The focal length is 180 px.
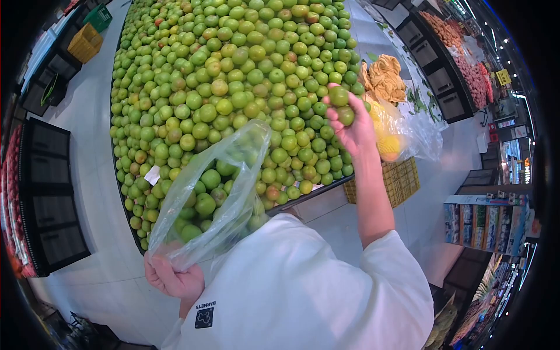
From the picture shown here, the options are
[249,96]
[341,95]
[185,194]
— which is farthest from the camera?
[249,96]

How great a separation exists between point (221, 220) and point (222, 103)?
10.06 inches

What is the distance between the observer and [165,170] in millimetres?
394

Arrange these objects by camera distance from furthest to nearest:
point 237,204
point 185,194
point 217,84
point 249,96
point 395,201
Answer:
point 395,201
point 249,96
point 217,84
point 237,204
point 185,194

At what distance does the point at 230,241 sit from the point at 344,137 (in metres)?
0.313

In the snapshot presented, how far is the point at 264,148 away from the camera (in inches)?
10.86

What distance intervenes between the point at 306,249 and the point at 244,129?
0.240 metres

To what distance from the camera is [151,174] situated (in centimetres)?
39.4

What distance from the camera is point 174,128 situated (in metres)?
0.357

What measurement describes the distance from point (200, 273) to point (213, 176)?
18.6cm

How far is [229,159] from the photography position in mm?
345

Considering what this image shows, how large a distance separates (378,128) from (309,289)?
495 millimetres

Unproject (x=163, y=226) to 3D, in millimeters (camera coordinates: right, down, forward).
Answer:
(-132, 58, 182)

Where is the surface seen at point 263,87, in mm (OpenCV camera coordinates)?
(-23, -221, 389)

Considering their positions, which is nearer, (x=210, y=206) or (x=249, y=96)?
(x=210, y=206)

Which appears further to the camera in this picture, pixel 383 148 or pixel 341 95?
pixel 383 148

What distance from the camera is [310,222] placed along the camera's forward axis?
144.0 cm

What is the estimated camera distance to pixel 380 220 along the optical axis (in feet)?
1.047

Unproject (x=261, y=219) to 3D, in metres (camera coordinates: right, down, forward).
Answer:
(-0.026, 0.091, 0.400)

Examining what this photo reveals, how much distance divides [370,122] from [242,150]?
27.5 centimetres

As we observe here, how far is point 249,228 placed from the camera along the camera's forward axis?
1.257ft

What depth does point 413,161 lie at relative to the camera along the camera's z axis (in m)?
1.013

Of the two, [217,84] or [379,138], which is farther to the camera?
[379,138]
